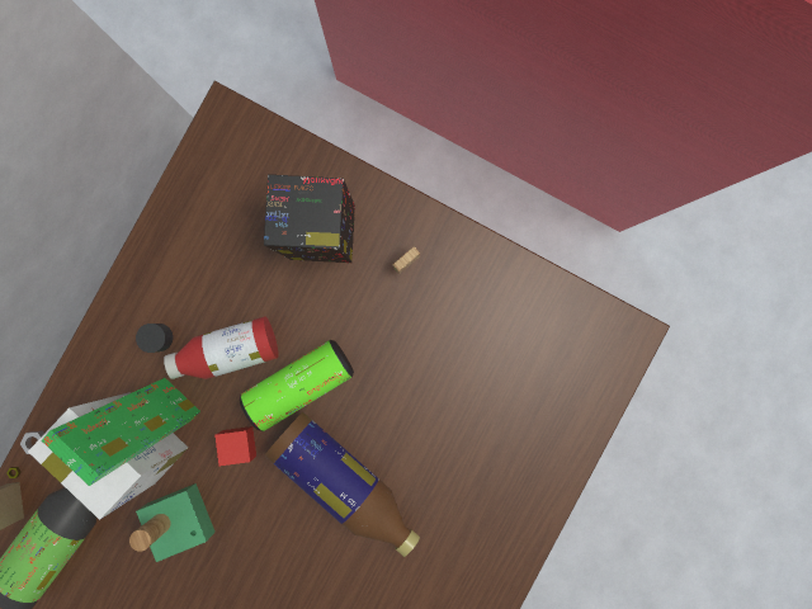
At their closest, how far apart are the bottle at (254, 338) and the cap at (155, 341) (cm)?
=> ~1.0cm.
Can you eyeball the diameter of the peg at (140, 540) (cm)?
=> ~2.3cm.
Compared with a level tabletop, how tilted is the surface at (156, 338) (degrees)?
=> ~1 deg.
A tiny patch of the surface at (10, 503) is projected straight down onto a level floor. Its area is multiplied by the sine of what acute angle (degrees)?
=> ~0 deg.
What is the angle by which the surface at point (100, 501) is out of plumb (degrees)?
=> ~90 deg.
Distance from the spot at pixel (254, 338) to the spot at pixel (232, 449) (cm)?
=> ~13.8cm.
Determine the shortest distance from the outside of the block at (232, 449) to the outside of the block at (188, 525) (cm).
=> ~4.8cm.
